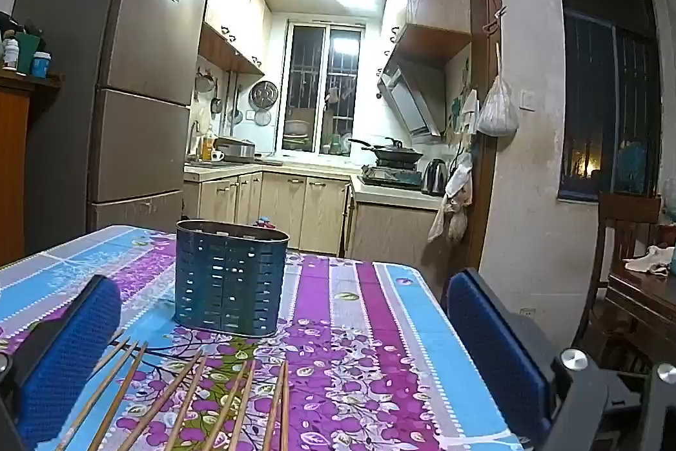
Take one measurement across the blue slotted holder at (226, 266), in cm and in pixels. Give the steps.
Physical span ≈ 14.2 cm
Edge pixels: (175, 272), (281, 285)
Apparent span = √((281 - 175)² + (285 - 272)²) = 107 px
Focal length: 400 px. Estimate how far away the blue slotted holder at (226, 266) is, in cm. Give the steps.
Depth = focal length · physical span / apparent span = 400 · 14.2 / 107 = 53.1 cm
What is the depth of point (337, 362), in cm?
45.2
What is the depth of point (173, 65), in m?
1.419
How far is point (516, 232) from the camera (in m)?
1.518
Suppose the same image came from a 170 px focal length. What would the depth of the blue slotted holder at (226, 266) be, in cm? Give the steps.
Depth = focal length · physical span / apparent span = 170 · 14.2 / 107 = 22.6 cm
